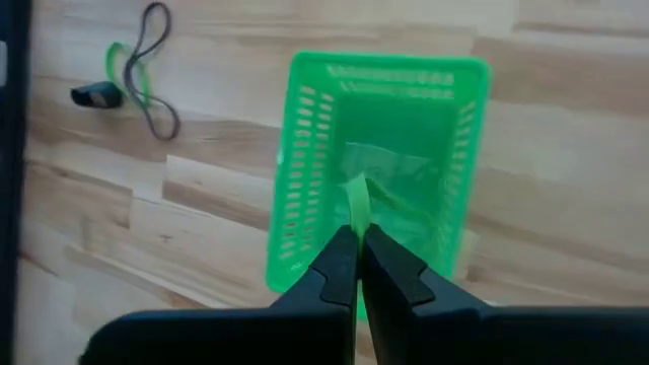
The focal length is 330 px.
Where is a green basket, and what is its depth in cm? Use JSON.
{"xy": [303, 252], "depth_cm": 24.6}
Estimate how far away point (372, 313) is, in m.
0.084
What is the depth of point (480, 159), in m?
0.218
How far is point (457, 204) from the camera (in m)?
0.174
